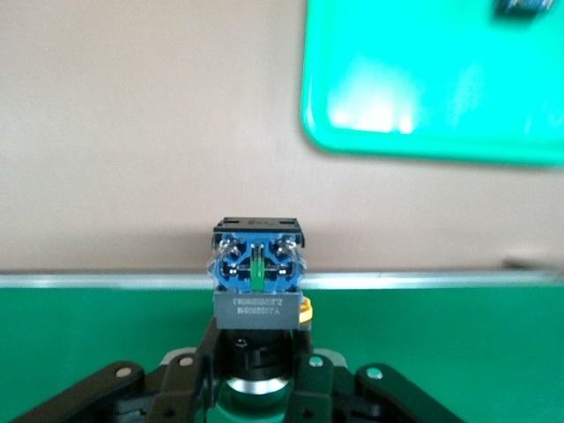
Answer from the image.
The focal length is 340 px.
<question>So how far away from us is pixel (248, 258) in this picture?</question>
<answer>0.127 m</answer>
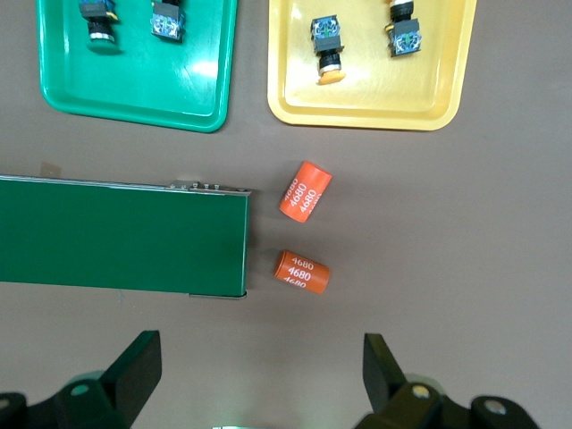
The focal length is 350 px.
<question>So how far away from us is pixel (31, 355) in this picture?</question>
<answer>0.606 m</answer>
